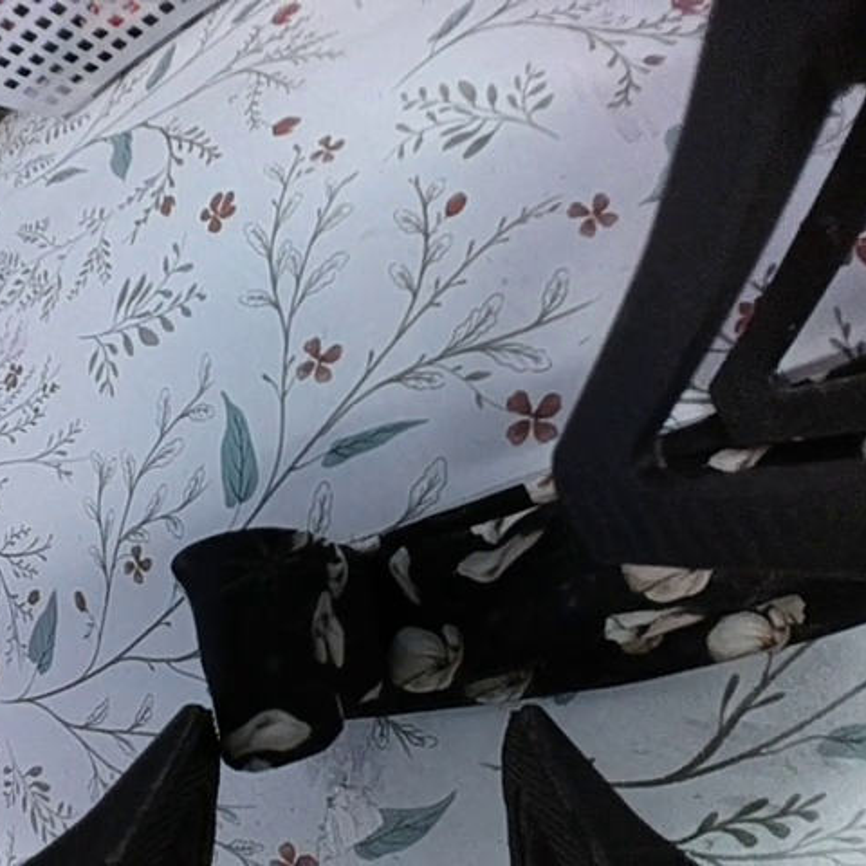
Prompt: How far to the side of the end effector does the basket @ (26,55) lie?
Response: left: 16.1 centimetres

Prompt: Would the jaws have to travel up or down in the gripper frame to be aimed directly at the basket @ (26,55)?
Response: up

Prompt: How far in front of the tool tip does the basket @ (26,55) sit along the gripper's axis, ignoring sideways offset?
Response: around 22.1 centimetres

